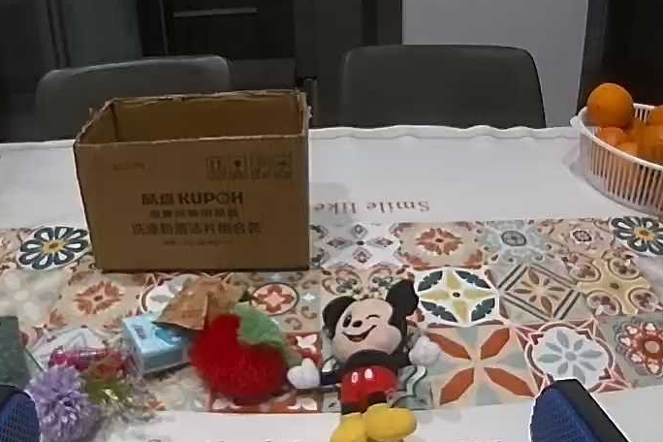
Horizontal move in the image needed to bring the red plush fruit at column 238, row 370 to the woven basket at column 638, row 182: right.
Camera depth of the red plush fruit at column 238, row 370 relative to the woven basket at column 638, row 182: closer.
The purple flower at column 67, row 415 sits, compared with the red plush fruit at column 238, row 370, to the left in the photo.
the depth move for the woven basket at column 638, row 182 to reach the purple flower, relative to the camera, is closer
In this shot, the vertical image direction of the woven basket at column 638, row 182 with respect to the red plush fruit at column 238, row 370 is up.
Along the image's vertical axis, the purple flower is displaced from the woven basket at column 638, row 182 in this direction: down.
